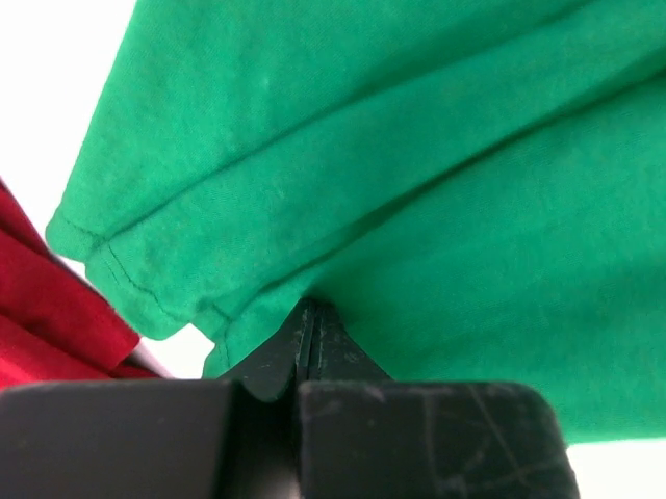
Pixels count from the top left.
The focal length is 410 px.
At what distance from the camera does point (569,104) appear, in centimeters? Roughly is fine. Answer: 10 centimeters
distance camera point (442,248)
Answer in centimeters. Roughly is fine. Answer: 12 centimeters
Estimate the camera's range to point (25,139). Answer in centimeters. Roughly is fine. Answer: 15 centimeters
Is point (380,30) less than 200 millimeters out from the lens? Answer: yes
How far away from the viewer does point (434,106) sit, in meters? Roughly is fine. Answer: 0.10 meters
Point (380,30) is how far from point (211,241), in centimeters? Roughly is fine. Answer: 8 centimeters
